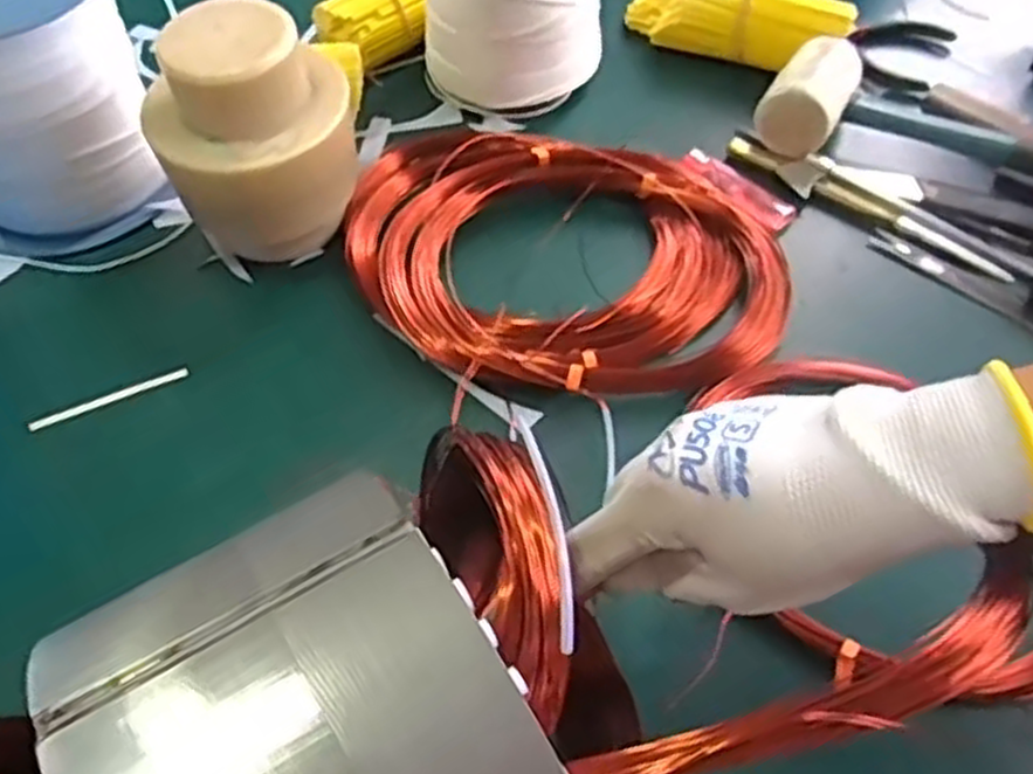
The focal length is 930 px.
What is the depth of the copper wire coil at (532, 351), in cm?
53.2
